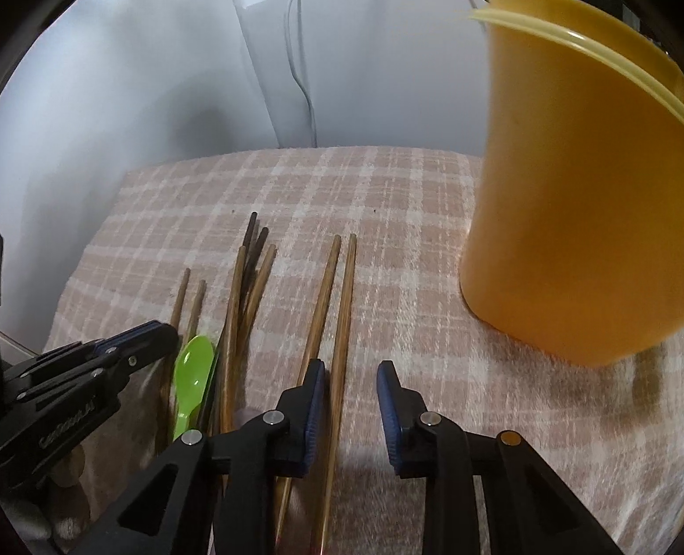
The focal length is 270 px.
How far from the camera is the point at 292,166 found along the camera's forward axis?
22.1 cm

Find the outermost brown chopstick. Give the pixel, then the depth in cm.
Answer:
[343, 316], 13.7 cm

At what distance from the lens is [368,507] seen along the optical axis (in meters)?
0.087

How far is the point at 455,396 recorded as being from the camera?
110 millimetres

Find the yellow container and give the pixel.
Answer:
(577,202)

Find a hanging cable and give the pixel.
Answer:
[309, 106]

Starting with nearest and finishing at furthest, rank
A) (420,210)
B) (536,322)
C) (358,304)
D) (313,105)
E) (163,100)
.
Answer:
(536,322)
(358,304)
(420,210)
(163,100)
(313,105)

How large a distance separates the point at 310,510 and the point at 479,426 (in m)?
0.088

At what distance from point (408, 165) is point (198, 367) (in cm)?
20.6

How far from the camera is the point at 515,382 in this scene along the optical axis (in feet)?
0.350

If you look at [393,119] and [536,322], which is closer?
[536,322]

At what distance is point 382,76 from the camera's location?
269mm

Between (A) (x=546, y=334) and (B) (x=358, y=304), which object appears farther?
(B) (x=358, y=304)

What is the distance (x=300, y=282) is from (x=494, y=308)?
0.347 feet

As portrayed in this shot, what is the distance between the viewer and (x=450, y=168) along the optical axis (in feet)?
0.641

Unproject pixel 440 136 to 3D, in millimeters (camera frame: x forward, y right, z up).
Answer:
(294, 123, 181)

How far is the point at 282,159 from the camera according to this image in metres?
0.230

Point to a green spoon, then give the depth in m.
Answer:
(194, 368), 0.125 m

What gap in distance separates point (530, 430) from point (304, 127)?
1.657 feet

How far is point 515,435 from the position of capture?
0.060 metres

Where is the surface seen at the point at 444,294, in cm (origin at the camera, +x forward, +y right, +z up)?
(13.9, 5.5, -0.9)
